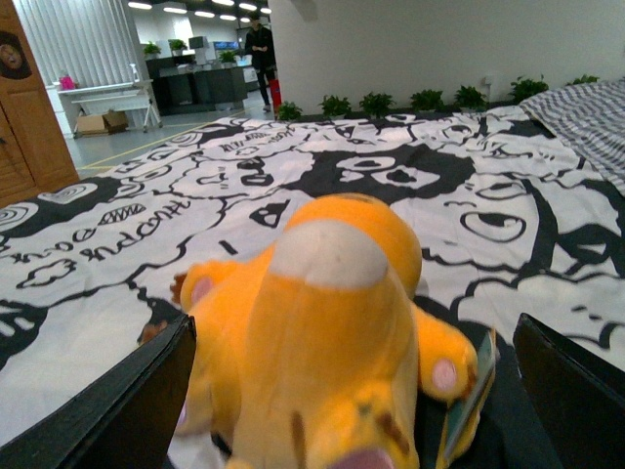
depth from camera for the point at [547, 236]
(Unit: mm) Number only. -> 436
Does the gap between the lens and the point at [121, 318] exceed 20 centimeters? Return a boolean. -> true
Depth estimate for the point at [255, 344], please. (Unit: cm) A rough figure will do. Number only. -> 17
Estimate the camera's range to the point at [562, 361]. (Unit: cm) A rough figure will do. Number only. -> 8
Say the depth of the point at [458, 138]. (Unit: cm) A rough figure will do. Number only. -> 92
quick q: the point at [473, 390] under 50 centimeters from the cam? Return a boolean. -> true
